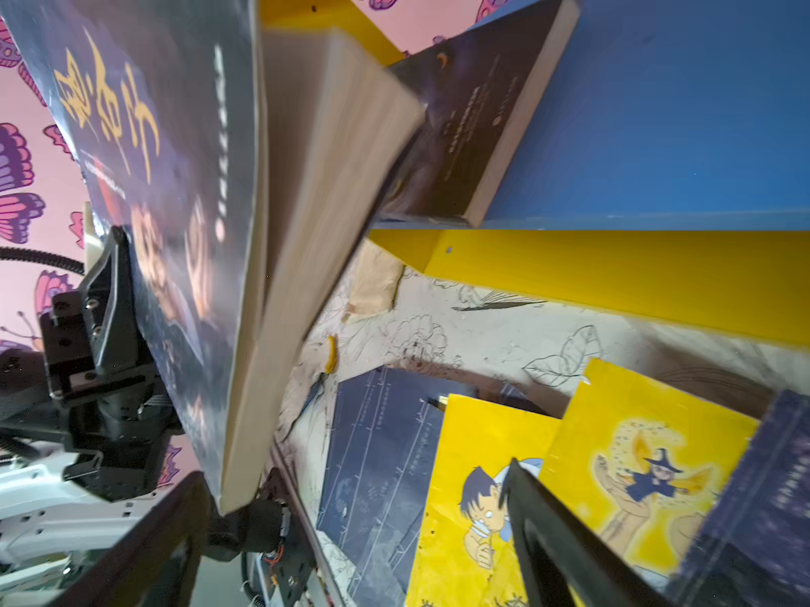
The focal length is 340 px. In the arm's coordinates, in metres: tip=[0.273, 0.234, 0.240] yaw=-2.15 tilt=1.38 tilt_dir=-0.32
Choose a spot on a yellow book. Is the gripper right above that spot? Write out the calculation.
Yellow book: at (467, 565)
Going straight down, the gripper lands at: (646, 566)
Gap right in the picture ≈ -0.111 m
Gap up in the picture ≈ 0.014 m
Picture right, in the arm's axes = (cos(yaw), sin(yaw)) = (cos(-2.15), sin(-2.15)) = (-0.547, -0.837)
Picture up, in the arm's axes = (-sin(yaw), cos(yaw)) = (0.837, -0.547)
Move = gap right * picture right + gap up * picture up = -0.111 * (-0.547, -0.837) + 0.014 * (0.837, -0.547) = (0.072, 0.085) m
Target = tip + move = (0.273, 0.234) + (0.072, 0.085) = (0.345, 0.319) m
Distance to move = sqrt(0.072^2 + 0.085^2) = 0.111 m
Lined up (within 0.02 m)? 0.111 >= 0.02, so no
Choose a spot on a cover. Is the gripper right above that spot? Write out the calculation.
Cover: at (143, 70)
Going straight down, the gripper lands at: (646, 566)
Gap right in the picture ≈ 0.023 m (as if seen from straight overhead; perspective puts the point's pixel left of the landing spot)
Gap up in the picture ≈ 0.083 m
Picture right, in the arm's axes = (cos(yaw), sin(yaw)) = (cos(-2.15), sin(-2.15)) = (-0.547, -0.837)
Picture up, in the arm's axes = (-sin(yaw), cos(yaw)) = (0.837, -0.547)
Move = gap right * picture right + gap up * picture up = 0.023 * (-0.547, -0.837) + 0.083 * (0.837, -0.547) = (0.057, -0.065) m
Target = tip + move = (0.273, 0.234) + (0.057, -0.065) = (0.330, 0.169) m
Distance to move = sqrt(0.057^2 + (-0.065)^2) = 0.086 m
Lined up (within 0.02 m)? 0.086 >= 0.02, so no
